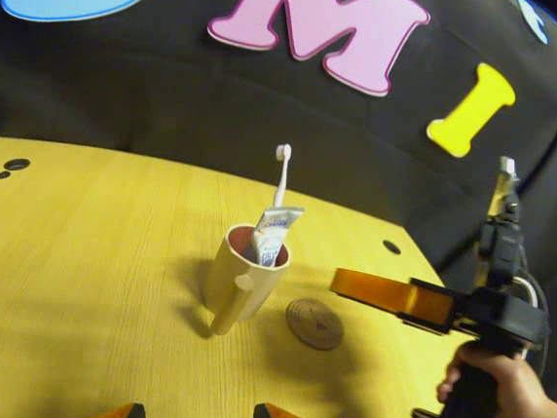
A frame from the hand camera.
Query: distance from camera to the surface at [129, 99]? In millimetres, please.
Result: Approximately 528 millimetres.
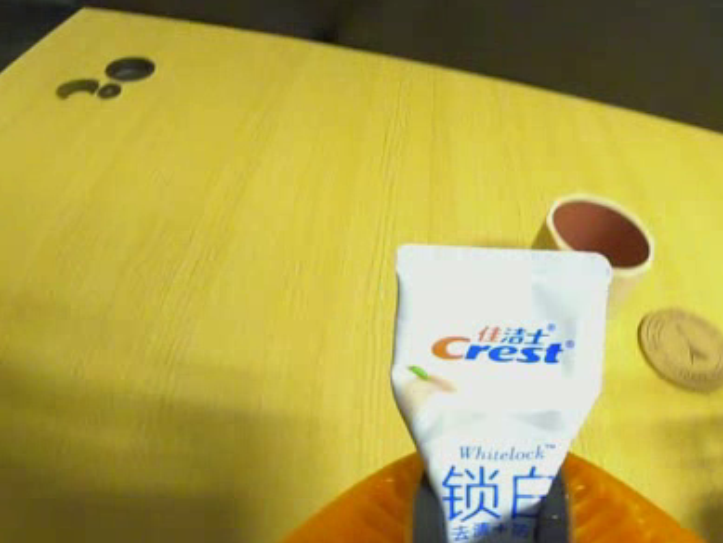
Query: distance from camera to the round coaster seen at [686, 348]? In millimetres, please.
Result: Approximately 420 millimetres.
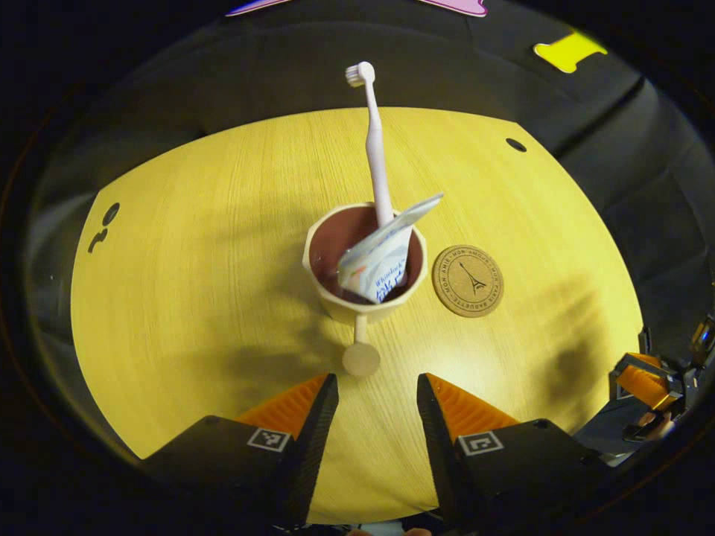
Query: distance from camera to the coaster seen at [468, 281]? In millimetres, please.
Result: Approximately 248 millimetres.
